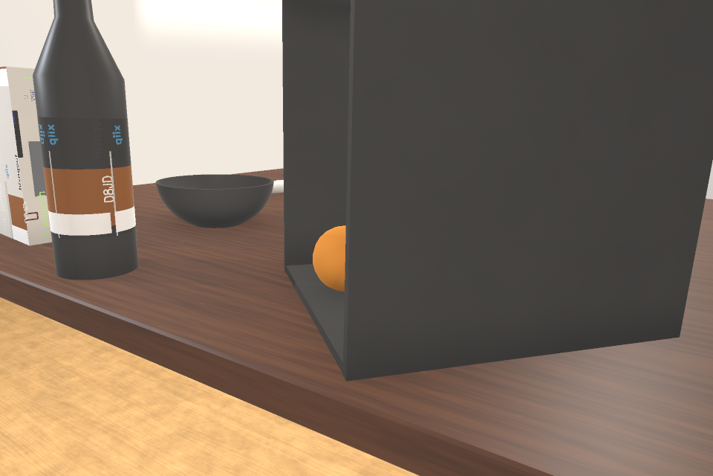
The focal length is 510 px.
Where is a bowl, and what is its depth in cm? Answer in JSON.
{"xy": [215, 201], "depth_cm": 66.6}
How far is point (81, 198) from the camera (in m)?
0.470
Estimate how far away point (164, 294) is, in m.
0.455
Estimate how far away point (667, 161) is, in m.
0.350
